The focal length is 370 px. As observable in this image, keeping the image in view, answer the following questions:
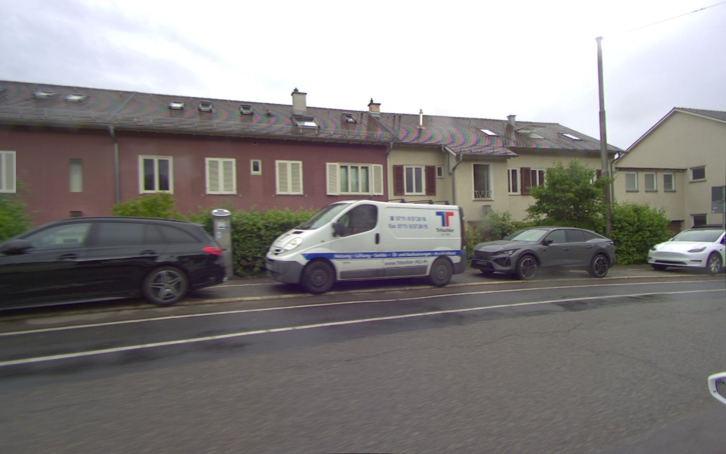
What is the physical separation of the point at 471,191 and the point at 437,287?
35.0 ft

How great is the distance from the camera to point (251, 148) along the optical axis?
1612cm

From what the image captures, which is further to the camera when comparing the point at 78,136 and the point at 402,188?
the point at 402,188

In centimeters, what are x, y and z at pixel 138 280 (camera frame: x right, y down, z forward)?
(-376, 81, 617)

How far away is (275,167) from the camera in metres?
16.5

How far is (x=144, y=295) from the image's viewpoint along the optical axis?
6.68 metres

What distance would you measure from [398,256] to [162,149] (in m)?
11.7

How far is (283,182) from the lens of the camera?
16591mm

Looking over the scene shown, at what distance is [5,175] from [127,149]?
4.06 meters

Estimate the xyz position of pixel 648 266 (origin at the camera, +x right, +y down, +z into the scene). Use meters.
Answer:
(10.45, 1.32, 13.76)

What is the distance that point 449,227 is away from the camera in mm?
9069

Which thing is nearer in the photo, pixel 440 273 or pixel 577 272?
pixel 440 273

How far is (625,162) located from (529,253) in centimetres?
2346

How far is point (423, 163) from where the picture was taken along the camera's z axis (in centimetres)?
1897

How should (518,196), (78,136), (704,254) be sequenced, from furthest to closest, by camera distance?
(518,196), (78,136), (704,254)

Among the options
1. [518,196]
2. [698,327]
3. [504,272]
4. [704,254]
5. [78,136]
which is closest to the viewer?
[698,327]

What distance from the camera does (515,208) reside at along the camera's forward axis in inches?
807

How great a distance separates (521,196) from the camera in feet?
67.8

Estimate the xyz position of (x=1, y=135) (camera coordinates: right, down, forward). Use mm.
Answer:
(-12918, -3215, 13211)

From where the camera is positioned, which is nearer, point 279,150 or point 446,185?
point 279,150

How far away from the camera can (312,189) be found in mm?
17094

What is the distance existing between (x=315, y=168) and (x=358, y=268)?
1009 centimetres

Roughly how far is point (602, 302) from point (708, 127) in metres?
23.4
